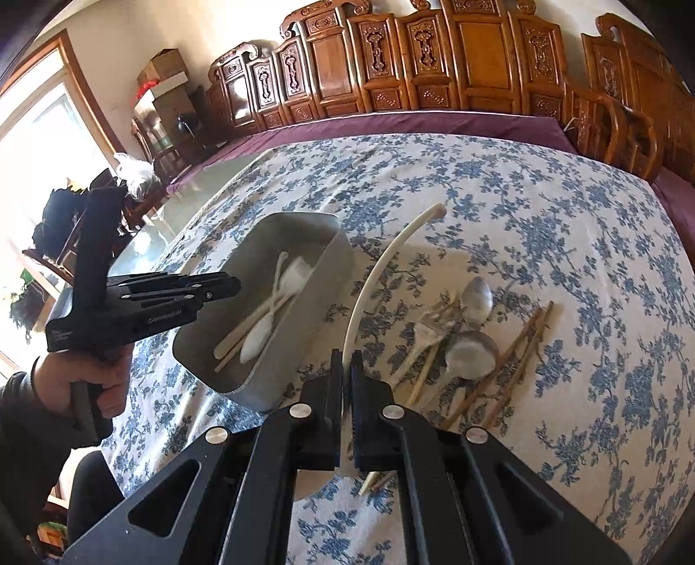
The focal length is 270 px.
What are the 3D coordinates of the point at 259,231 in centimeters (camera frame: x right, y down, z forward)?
(-10.8, -7.7, 31.6)

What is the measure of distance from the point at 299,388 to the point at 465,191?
1.067 ft

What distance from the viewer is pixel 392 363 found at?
219 mm

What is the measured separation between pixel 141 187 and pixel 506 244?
203.1cm

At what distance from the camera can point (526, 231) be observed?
0.851ft

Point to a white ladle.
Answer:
(382, 265)

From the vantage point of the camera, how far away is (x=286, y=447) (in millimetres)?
63

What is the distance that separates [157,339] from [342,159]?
462mm

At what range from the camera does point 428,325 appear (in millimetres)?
222

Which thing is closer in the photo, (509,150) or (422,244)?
(422,244)

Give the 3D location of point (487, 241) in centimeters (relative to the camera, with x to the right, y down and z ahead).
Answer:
(15.8, -5.8, 26.7)

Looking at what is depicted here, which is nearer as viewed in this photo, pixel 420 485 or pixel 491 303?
pixel 420 485

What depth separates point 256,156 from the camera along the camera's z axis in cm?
67.8

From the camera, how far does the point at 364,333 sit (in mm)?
246

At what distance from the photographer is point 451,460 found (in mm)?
65

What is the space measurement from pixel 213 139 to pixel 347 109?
1071 mm

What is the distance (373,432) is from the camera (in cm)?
7.4

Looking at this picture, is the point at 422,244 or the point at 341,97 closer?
the point at 422,244
